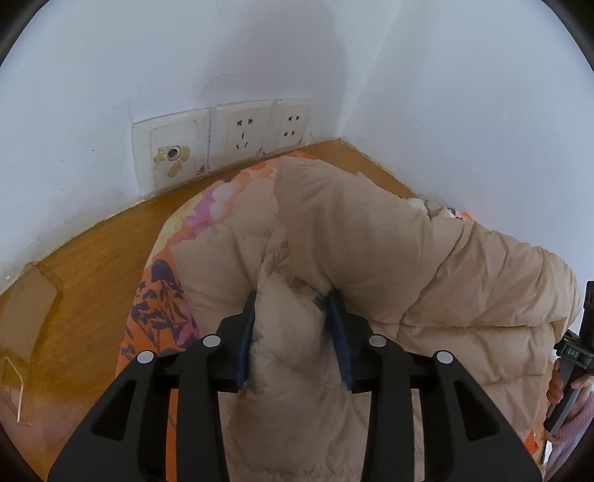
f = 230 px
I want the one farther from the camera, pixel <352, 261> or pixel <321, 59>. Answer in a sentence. That's pixel <321, 59>.
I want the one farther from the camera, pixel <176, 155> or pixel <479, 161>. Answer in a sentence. That's pixel <479, 161>.
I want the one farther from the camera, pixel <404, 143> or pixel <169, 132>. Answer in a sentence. That's pixel <404, 143>.
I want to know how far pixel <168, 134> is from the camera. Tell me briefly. Somewhere near 7.3 inches.
